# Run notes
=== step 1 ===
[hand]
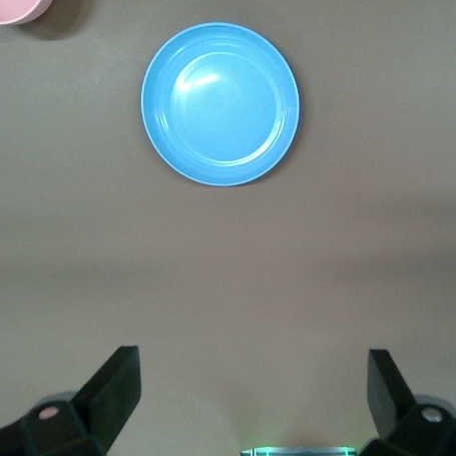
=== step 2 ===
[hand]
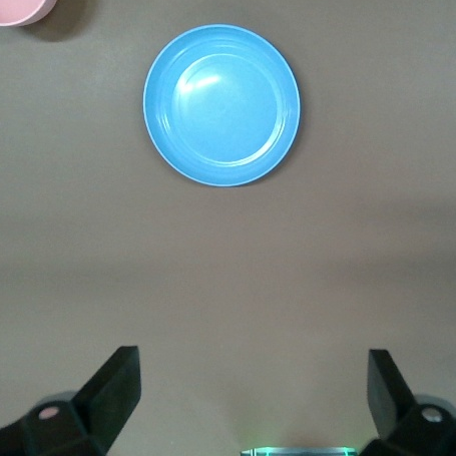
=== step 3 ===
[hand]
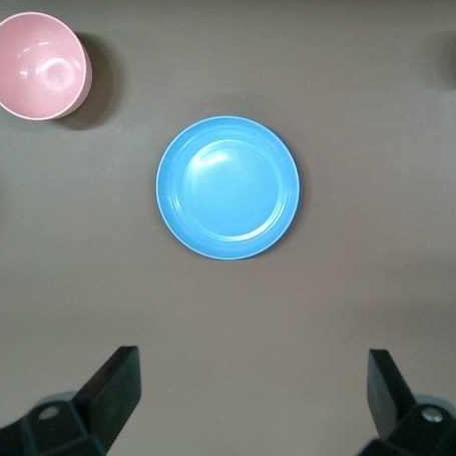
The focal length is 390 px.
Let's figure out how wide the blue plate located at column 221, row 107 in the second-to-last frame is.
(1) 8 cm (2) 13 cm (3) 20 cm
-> (3) 20 cm
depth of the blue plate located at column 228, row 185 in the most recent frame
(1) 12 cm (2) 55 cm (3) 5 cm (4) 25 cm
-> (2) 55 cm
